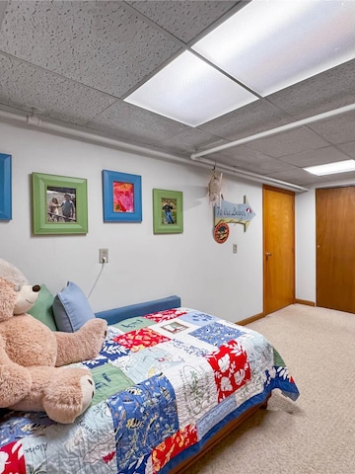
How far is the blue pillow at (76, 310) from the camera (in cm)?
173.6
